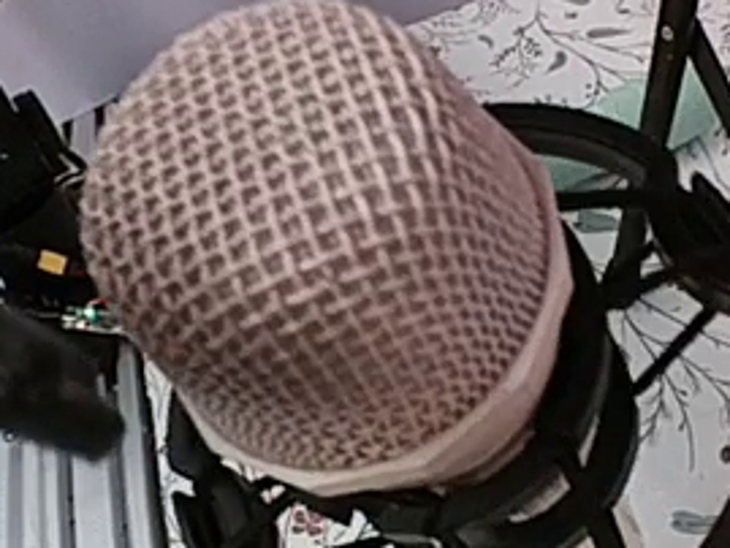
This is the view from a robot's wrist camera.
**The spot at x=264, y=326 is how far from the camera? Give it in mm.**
Measured from the camera, the spot at x=264, y=326 is 76 mm away.

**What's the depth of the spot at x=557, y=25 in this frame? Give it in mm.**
Relative to the camera, the spot at x=557, y=25 sits at a depth of 627 mm.

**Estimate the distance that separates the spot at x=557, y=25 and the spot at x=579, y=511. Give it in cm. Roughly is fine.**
distance from the spot at x=557, y=25 to the spot at x=579, y=511 is roughly 58 cm

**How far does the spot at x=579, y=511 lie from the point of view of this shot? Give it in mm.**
From the lens, the spot at x=579, y=511 is about 97 mm away.

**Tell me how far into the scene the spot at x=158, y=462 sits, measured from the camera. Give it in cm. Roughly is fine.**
From where the picture was taken, the spot at x=158, y=462 is about 44 cm away.

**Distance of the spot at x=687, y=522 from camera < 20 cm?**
no

